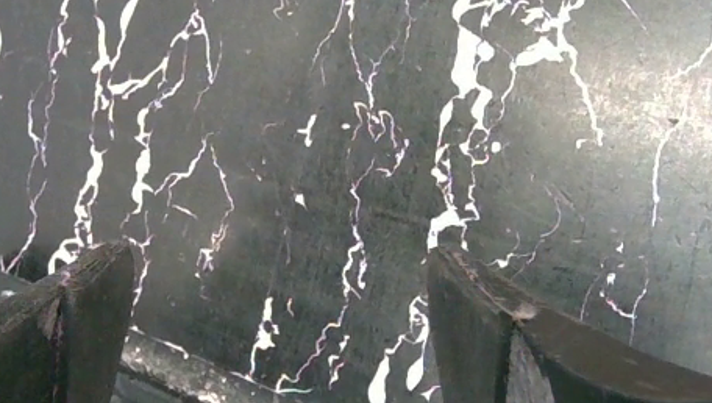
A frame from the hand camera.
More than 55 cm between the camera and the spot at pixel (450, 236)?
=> No.
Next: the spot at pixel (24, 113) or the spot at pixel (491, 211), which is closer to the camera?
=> spot at pixel (491, 211)
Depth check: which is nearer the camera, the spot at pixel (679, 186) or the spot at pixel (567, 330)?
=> spot at pixel (567, 330)
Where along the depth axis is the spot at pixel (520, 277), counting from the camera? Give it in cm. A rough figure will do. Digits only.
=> 30
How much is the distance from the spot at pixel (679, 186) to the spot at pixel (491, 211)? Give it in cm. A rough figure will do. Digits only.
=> 8
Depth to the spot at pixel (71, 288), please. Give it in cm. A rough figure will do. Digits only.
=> 11
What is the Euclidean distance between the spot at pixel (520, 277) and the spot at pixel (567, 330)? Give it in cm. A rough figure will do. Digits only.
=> 21
